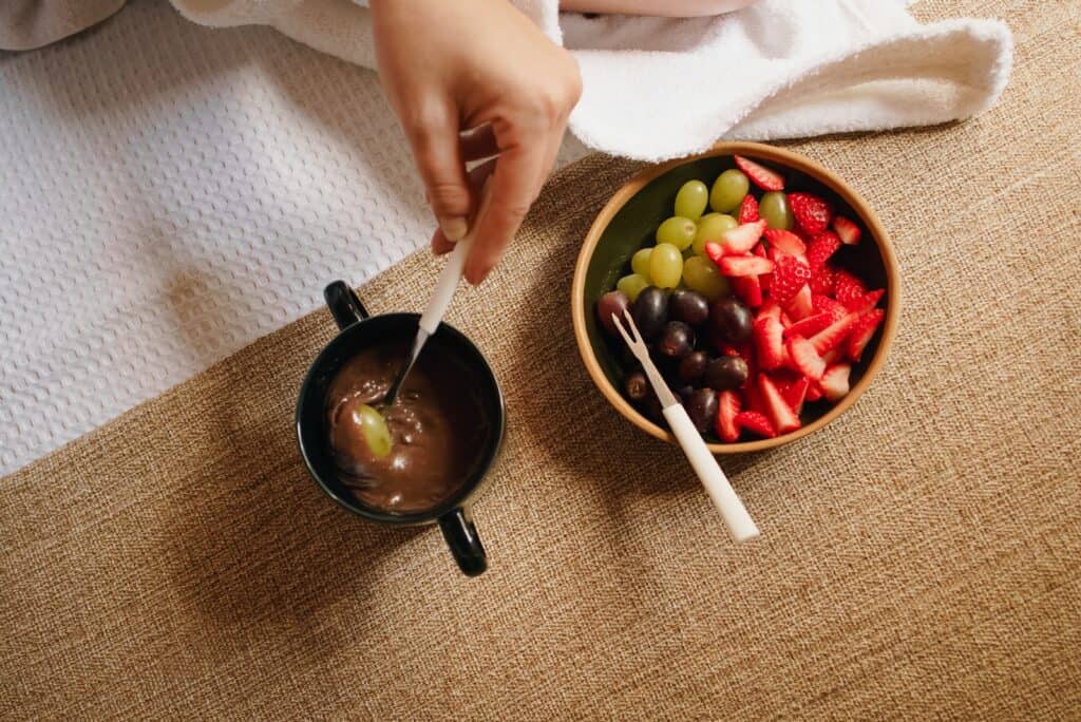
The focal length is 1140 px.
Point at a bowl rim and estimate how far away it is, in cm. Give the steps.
Position in the image: (772, 158)
Opposite edges: (571, 317), (895, 259)
Size in the image = √((895 - 571)² + (317 - 259)²) = 329 px
Real size ≈ 17.0 cm
Depth = focal length · real size / size in the image = 1140 · 17.0 / 329 = 58.9 cm
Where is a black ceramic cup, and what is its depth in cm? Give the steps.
Position in the image: (318, 431)
Opposite edges: (324, 289), (480, 571)
Size in the image = √((480 - 324)² + (571 - 289)²) = 322 px
Real size ≈ 15.8 cm
Depth = focal length · real size / size in the image = 1140 · 15.8 / 322 = 55.9 cm
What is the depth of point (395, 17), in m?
0.498
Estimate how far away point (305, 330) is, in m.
0.649
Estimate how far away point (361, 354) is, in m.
0.575
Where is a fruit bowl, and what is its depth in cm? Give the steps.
Position in the image: (639, 233)
Opposite edges: (574, 276), (898, 276)
Size in the image = 898 - 574 = 324 px
Real size ≈ 17.2 cm
Depth = focal length · real size / size in the image = 1140 · 17.2 / 324 = 60.5 cm
